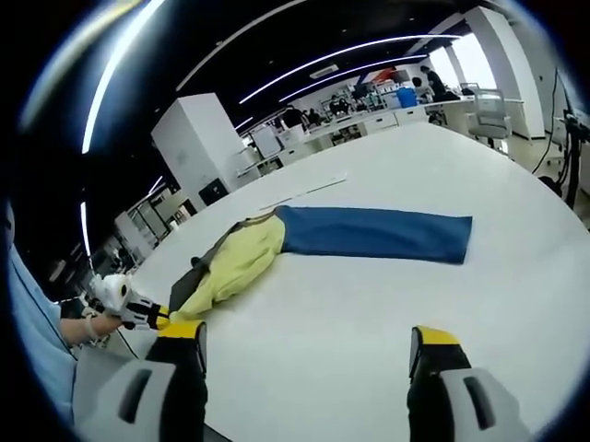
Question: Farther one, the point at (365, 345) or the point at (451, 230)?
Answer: point at (451, 230)

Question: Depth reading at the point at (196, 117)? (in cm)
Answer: 224.1

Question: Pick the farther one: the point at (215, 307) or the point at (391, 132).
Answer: point at (391, 132)

